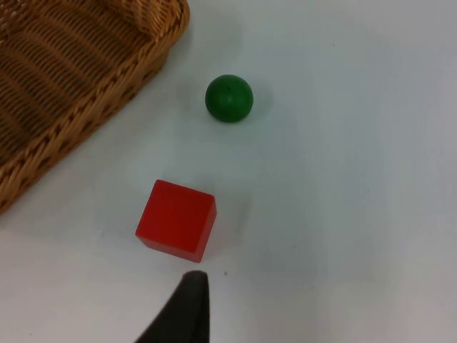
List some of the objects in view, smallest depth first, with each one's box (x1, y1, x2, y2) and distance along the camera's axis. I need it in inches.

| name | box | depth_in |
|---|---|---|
| red cube | [136, 180, 216, 262] | 13.3 |
| green ball | [205, 75, 253, 123] | 15.4 |
| brown wicker basket | [0, 0, 189, 214] | 16.7 |

